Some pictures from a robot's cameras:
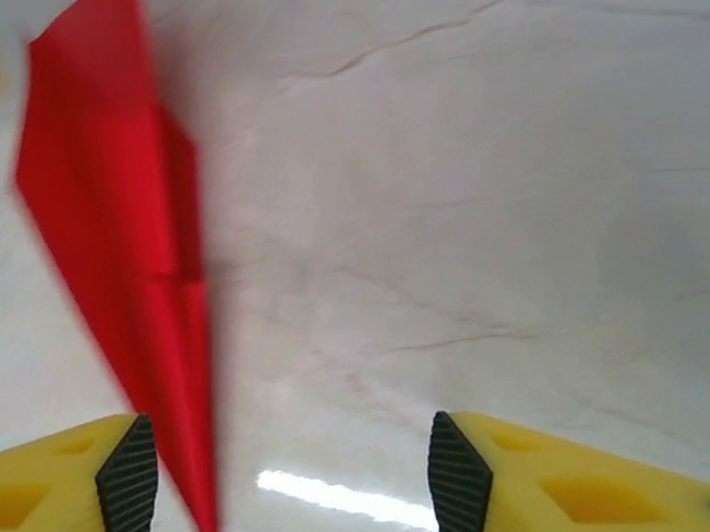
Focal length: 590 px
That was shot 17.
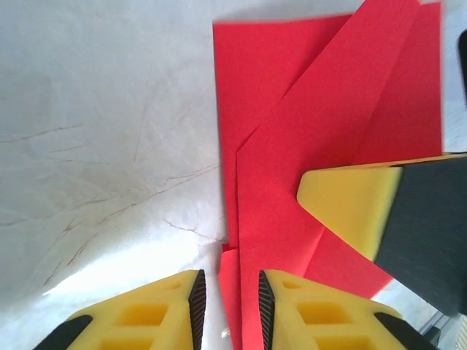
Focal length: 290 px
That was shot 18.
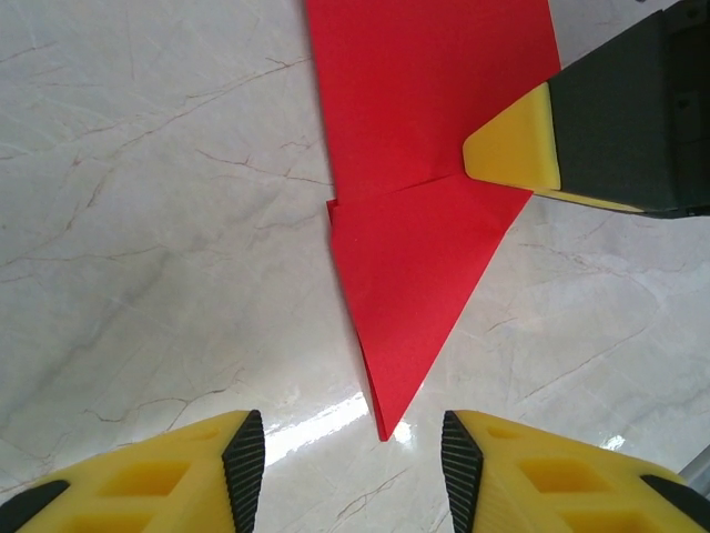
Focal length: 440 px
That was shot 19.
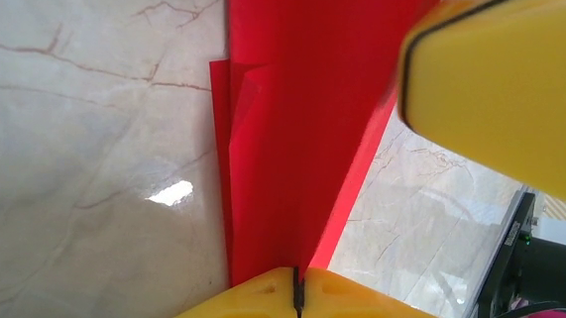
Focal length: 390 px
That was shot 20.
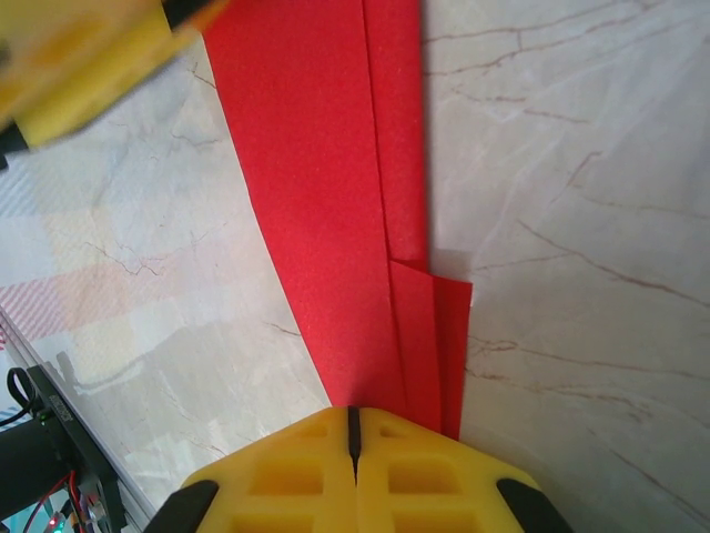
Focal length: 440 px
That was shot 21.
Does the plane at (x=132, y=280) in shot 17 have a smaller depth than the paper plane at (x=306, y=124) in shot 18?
No.

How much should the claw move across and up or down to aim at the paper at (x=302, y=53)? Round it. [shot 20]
Right 0 cm and up 5 cm.

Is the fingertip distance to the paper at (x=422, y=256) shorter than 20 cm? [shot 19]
Yes.

